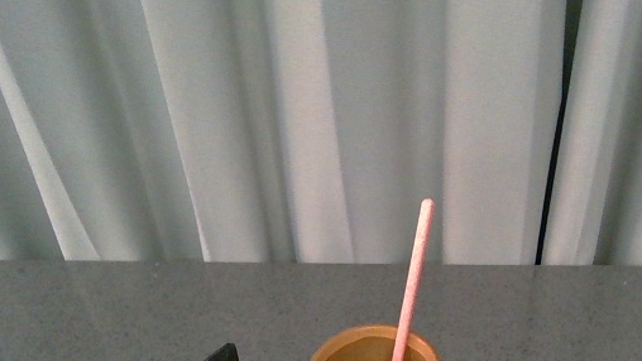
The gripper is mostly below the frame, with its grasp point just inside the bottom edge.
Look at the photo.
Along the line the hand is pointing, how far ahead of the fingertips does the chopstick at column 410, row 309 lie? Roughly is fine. 0.18 metres
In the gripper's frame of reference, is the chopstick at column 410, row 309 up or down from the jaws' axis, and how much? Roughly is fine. 0.13 metres down
